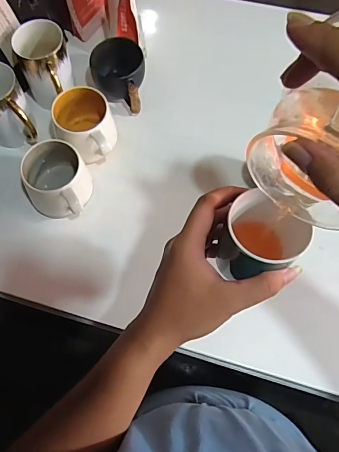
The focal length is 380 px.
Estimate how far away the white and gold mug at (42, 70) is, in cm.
55.5
